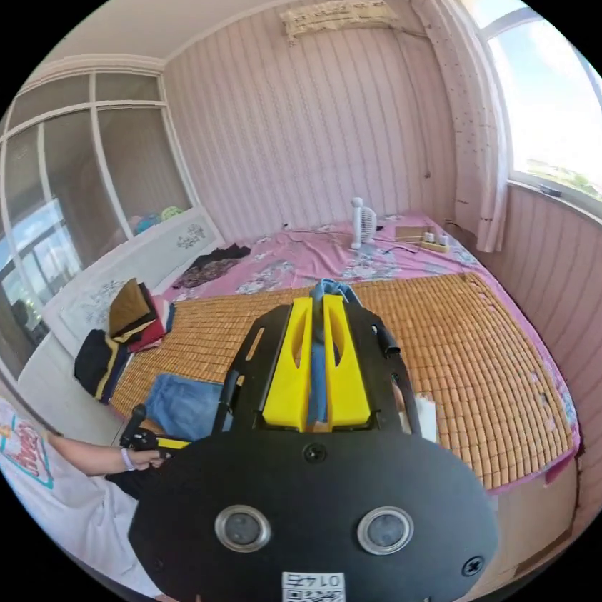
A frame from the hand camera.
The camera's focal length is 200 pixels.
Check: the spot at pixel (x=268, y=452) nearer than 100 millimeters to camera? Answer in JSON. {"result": true}
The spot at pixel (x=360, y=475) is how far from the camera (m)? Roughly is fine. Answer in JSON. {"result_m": 0.04}
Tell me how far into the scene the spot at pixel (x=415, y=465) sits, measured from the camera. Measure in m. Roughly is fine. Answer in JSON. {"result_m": 0.04}
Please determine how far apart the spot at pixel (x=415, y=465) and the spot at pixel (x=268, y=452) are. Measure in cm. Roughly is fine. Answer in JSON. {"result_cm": 4}
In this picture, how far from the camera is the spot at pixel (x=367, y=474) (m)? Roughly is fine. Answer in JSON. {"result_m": 0.04}
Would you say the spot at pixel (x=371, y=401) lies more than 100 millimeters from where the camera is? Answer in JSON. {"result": false}
